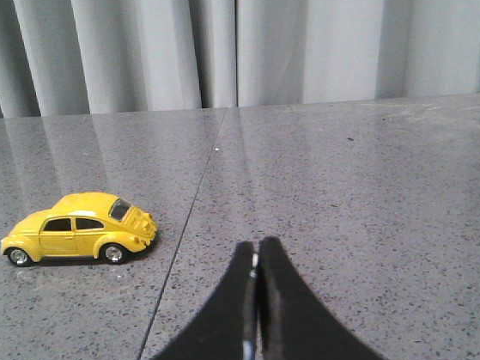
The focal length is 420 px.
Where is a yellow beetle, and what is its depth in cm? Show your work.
Pixel: (98, 225)
Edges: (77, 193), (79, 256)
Size in pixels = sqrt((79 - 77)**2 + (256 - 193)**2) = 63 px
Real size ~ 4.7 cm
Distance = focal length * real size / size in pixels = 420 * 4.7 / 63 = 31.3 cm
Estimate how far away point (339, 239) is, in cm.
31.2
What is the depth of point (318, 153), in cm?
48.0
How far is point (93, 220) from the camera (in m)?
0.295
